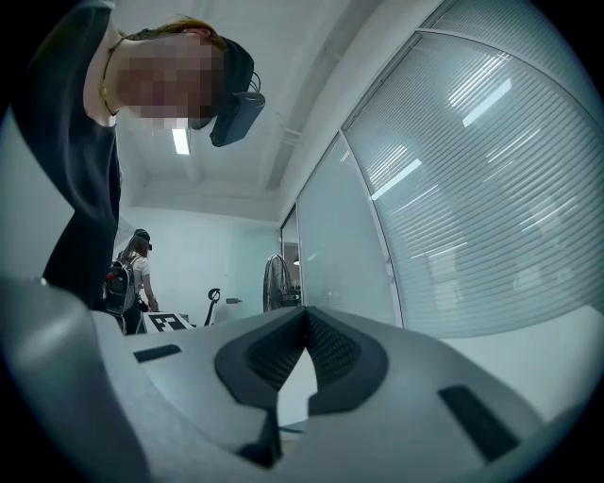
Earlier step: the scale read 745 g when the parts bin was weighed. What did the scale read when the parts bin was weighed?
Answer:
The scale read 745 g.
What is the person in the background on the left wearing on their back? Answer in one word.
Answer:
Backpack
Next: the point at 276,277 or pixel 395,153, which is closer to the camera?
Answer:
pixel 395,153
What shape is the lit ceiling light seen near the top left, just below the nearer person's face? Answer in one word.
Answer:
Rectangular
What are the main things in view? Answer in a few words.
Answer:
Two people, gripper jaws, glass panels, blinds, backpack
